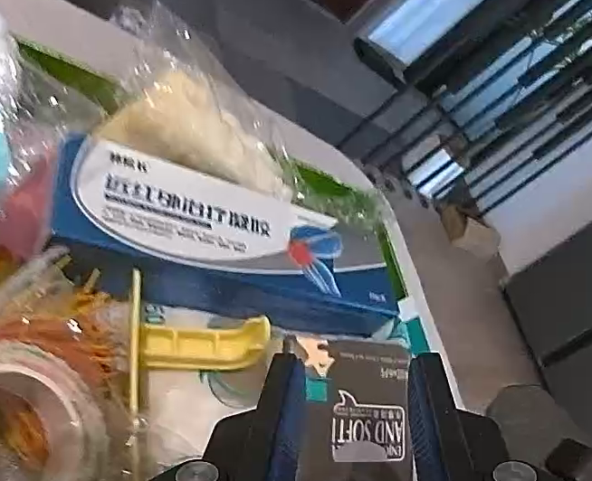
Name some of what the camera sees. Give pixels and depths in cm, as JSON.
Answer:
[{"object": "tape roll", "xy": [4, 432], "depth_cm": 10.1}, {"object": "blue box", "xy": [195, 214], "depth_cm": 19.2}]

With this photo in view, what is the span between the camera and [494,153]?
226.7 cm

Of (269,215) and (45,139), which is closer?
(45,139)

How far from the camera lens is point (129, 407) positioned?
13.2 centimetres

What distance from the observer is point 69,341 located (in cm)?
12.7

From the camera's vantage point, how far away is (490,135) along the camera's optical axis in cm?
219.2

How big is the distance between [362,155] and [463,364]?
0.88m

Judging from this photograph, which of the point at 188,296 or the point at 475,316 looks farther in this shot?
the point at 475,316

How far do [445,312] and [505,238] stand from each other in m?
0.71

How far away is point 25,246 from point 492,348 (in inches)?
83.85

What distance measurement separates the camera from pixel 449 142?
2.21 metres

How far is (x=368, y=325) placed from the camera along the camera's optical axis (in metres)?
0.22

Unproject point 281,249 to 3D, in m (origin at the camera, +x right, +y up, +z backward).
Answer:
(-0.005, -0.004, -0.208)

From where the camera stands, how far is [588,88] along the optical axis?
196.1 cm

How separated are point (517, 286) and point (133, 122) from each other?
239.9 cm

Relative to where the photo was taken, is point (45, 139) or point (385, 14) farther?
point (385, 14)

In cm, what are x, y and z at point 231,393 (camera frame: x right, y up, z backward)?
(-2.1, -4.7, -17.0)

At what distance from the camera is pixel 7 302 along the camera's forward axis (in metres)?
0.12
